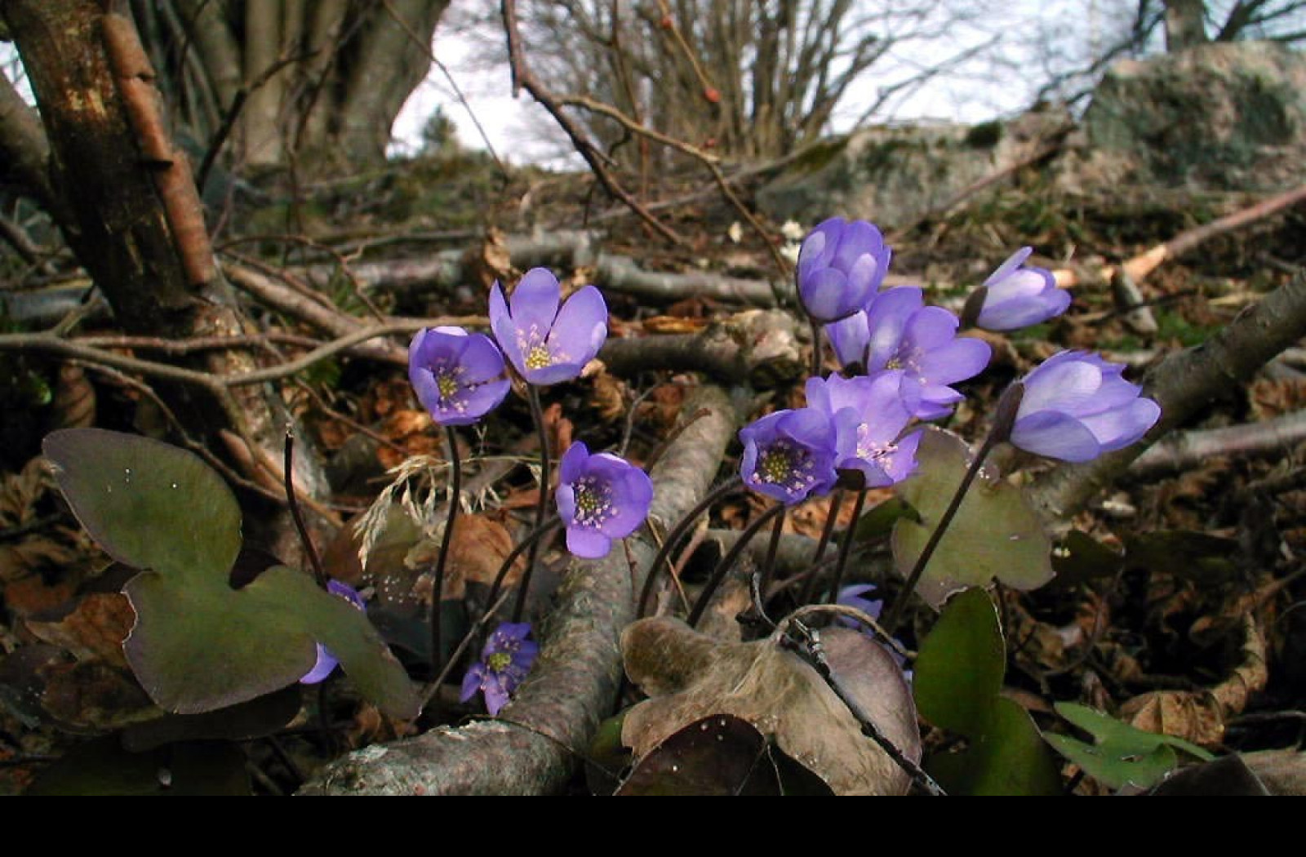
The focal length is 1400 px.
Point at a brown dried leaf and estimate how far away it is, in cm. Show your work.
Location: (774, 698)
Endpoints: (627, 663), (917, 734)
Span in pixels = sqrt((917 - 627)^2 + (734 - 663)^2) = 299 px
Actual span ≈ 6.3 cm
Distance = focal length * actual span / span in pixels = 1400 * 6.3 / 299 = 29.5 cm
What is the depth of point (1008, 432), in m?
0.319
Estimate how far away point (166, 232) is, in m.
0.475
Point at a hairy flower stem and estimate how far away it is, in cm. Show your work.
Location: (444, 543)
Endpoints: (431, 674), (452, 426)
Span in pixels = sqrt((452 - 431)^2 + (674 - 426)^2) = 249 px
Actual span ≈ 5.8 cm
Distance = focal length * actual span / span in pixels = 1400 * 5.8 / 249 = 32.6 cm
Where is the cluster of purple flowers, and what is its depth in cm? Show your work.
Location: (924, 375)
Endpoints: (739, 434), (1155, 402)
Span in pixels = sqrt((1155 - 739)^2 + (434 - 402)^2) = 417 px
Actual span ≈ 9.8 cm
Distance = focal length * actual span / span in pixels = 1400 * 9.8 / 417 = 32.9 cm
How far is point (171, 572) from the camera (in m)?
0.300
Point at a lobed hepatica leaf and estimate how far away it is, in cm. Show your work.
Location: (196, 588)
Endpoints: (47, 439), (413, 716)
Span in pixels = sqrt((413 - 47)^2 + (716 - 439)^2) = 459 px
Actual span ≈ 9.9 cm
Distance = focal length * actual span / span in pixels = 1400 * 9.9 / 459 = 30.2 cm
